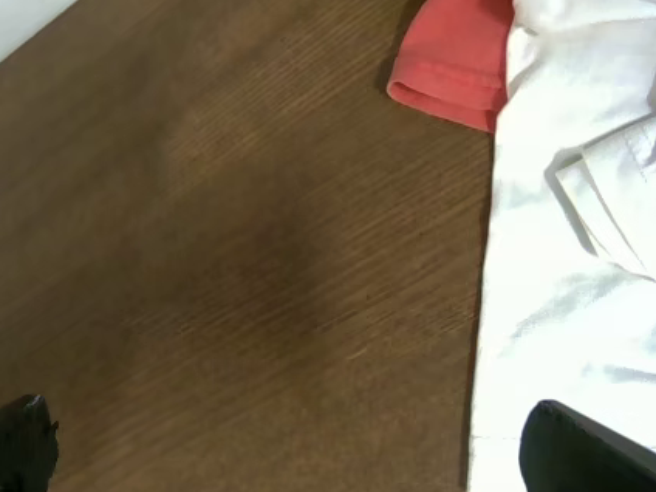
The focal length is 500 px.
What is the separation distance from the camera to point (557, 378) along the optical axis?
184 millimetres

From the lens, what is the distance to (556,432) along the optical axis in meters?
0.088

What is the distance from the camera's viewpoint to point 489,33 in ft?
0.669

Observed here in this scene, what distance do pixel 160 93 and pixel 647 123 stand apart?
0.215 metres

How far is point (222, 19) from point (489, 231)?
171 mm

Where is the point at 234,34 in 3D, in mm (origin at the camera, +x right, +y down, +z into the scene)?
(-48, -108, 251)

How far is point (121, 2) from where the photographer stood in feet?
0.905

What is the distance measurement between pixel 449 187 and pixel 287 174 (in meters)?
0.072

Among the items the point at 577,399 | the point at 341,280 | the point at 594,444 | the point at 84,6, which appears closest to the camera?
the point at 594,444

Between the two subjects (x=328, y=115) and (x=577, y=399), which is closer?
(x=577, y=399)

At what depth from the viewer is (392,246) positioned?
21.0 centimetres

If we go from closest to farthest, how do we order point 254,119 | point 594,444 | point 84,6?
point 594,444 < point 254,119 < point 84,6

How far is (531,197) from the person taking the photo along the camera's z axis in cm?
19.5

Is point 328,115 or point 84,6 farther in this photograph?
point 84,6

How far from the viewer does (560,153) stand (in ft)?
0.630

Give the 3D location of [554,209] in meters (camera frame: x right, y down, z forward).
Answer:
(0.084, -0.014, 0.193)

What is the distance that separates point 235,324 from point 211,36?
149 mm

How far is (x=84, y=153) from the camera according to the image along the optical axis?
263 mm

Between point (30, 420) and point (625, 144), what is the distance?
19.1 cm

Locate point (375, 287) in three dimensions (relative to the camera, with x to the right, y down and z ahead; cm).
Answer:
(1.9, 1.7, 20.9)

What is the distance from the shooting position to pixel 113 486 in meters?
0.223

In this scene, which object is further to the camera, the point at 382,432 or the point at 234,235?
the point at 234,235

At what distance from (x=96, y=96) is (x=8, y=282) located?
0.371 feet
